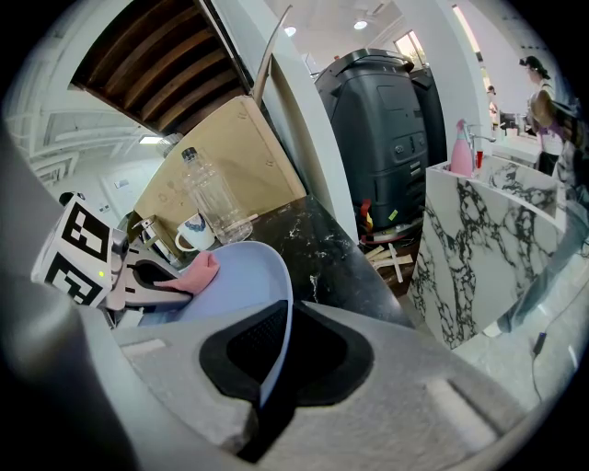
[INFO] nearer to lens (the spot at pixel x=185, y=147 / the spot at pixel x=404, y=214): spot at pixel x=185, y=147
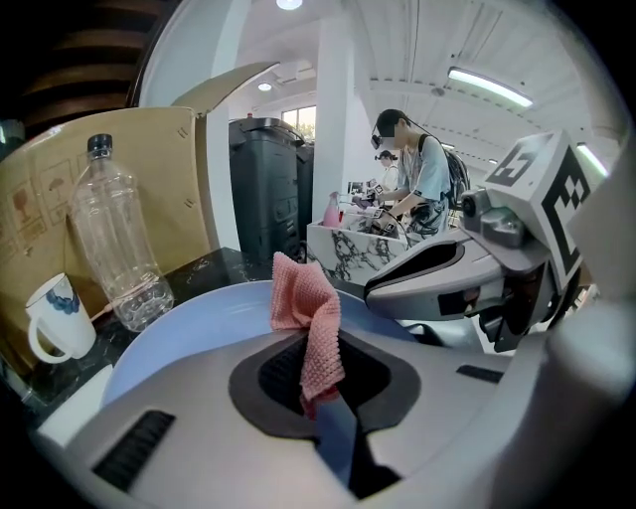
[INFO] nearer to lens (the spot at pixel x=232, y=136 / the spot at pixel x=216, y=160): spot at pixel x=216, y=160
